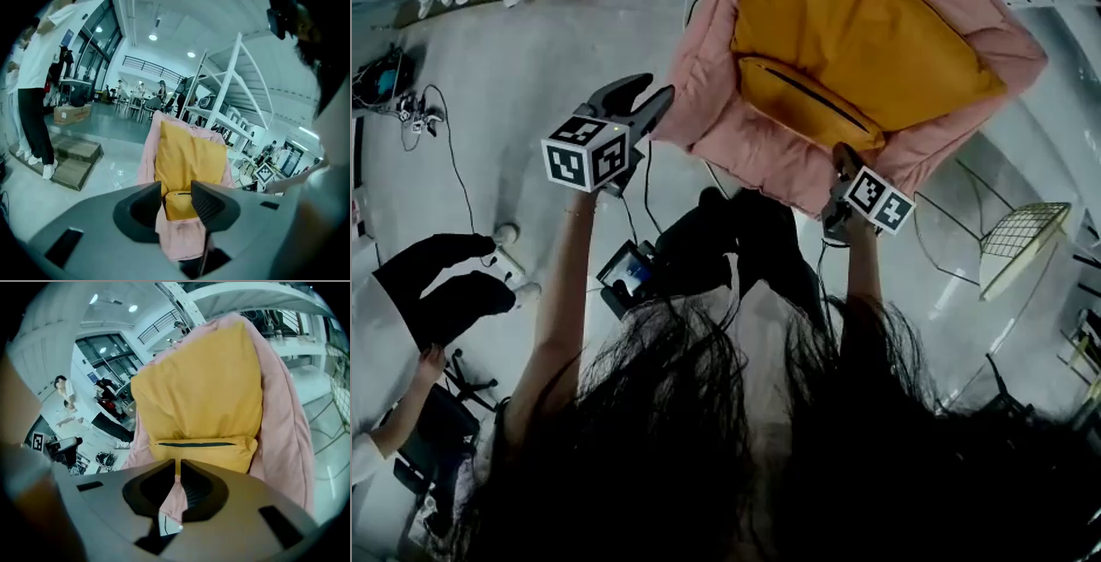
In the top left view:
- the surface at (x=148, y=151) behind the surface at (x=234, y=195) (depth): 334 millimetres
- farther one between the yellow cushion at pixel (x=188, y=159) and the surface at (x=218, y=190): the yellow cushion at pixel (x=188, y=159)
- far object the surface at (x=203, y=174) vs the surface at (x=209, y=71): the surface at (x=209, y=71)
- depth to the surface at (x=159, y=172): 351 millimetres
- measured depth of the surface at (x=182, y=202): 310 millimetres
